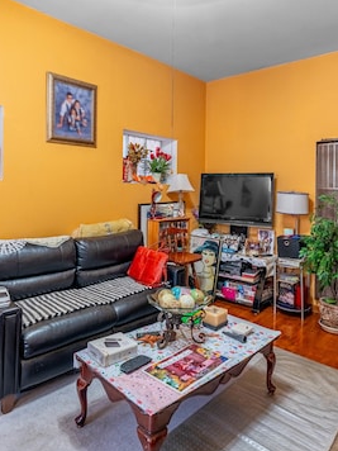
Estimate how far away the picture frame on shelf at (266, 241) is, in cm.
396.9
